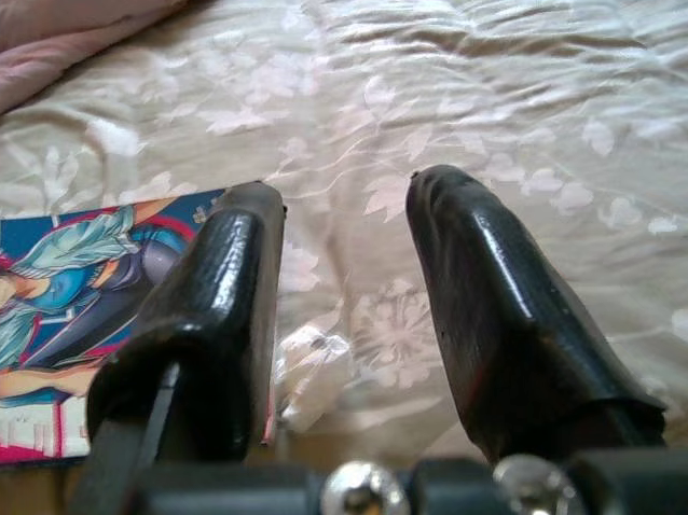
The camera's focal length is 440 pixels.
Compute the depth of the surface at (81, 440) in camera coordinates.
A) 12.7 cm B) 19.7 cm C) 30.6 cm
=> B
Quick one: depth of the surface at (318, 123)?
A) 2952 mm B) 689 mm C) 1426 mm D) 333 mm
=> D
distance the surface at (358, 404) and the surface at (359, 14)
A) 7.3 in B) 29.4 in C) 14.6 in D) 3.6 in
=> C
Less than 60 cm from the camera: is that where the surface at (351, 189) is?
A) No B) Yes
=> B
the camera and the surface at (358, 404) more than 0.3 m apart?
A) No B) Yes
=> A
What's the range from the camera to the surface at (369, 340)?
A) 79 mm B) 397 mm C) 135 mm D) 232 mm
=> D
